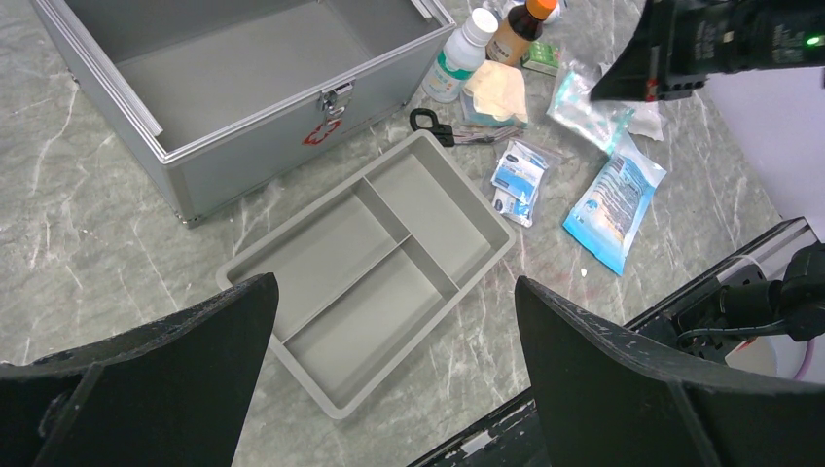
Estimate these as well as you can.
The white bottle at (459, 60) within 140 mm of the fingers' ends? no
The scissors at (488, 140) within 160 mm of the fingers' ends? no
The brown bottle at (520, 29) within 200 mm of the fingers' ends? no
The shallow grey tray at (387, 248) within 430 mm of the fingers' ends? yes
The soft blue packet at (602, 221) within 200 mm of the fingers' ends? no
